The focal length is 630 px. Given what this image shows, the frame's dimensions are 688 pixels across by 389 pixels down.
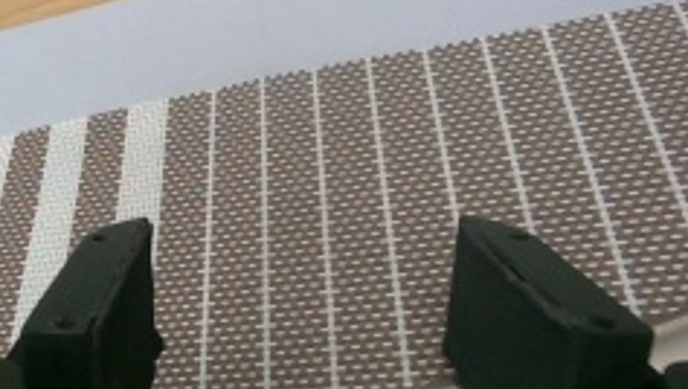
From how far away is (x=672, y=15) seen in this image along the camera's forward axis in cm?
14.7

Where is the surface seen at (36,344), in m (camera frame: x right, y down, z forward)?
(-0.034, 0.017, 0.066)

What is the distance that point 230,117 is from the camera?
153 millimetres

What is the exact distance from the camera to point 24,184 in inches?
6.06

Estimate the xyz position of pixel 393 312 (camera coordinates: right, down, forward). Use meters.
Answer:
(0.009, 0.022, 0.121)

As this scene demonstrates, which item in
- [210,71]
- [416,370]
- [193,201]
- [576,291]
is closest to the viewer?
[576,291]

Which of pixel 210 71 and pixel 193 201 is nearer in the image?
pixel 193 201

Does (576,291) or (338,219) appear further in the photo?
(338,219)

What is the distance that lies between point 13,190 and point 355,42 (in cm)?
9.5

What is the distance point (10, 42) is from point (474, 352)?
0.171 metres

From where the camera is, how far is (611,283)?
11.8cm

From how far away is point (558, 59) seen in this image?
14.6cm

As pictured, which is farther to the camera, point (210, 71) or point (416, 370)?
point (210, 71)

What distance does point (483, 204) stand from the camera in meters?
0.130

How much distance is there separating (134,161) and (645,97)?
4.43 inches

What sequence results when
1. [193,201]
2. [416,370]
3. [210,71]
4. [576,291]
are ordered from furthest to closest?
[210,71]
[193,201]
[416,370]
[576,291]

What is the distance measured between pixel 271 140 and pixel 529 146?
5.5 centimetres

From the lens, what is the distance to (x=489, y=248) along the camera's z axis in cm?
8.8

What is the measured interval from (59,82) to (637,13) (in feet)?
0.476

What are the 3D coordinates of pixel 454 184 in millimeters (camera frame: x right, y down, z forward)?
(22, -2, 134)

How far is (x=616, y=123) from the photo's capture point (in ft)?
0.444

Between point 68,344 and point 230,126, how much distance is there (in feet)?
0.302

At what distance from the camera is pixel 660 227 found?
0.122m
